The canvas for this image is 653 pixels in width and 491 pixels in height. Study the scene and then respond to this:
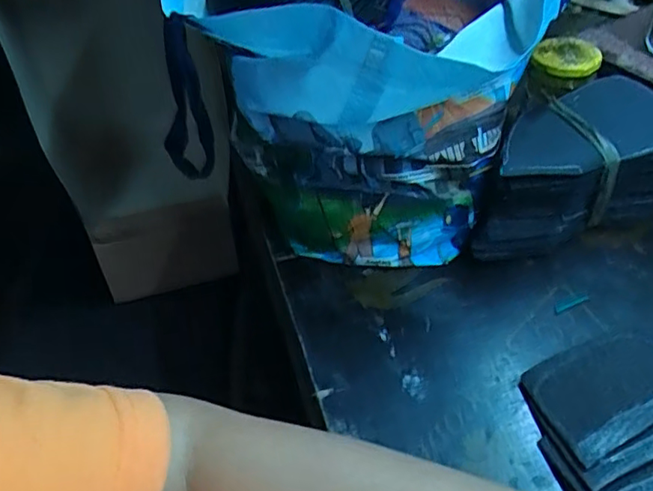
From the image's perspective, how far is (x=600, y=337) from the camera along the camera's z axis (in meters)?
0.40

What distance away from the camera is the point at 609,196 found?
1.480ft

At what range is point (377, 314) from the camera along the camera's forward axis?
0.44 m

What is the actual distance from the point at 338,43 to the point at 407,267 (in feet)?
0.66

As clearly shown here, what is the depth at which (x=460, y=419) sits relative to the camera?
369mm

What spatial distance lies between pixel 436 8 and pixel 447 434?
37.2 centimetres

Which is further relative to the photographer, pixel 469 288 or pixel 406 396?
pixel 469 288

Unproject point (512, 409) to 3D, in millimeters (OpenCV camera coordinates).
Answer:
(117, 103, 373)

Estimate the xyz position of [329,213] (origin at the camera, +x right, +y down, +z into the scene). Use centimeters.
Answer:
(0.2, -2.5, 45.1)

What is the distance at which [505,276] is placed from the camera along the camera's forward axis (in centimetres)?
45.3

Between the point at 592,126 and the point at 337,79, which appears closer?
the point at 337,79

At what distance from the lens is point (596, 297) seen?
43.6 cm

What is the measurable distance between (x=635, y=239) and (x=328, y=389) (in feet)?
0.92

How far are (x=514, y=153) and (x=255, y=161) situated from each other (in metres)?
0.20

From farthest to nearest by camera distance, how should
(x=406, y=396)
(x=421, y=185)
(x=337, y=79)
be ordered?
(x=421, y=185) > (x=406, y=396) > (x=337, y=79)

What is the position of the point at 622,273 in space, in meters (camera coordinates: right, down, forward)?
(0.227, 0.022, 0.451)

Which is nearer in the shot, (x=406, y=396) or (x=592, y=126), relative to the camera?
(x=406, y=396)

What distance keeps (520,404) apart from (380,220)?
0.16 metres

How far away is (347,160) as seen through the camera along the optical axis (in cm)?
42.2

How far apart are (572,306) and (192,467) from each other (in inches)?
11.87

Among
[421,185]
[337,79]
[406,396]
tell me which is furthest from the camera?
[421,185]

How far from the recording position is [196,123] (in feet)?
1.61

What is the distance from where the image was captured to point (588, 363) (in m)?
0.38
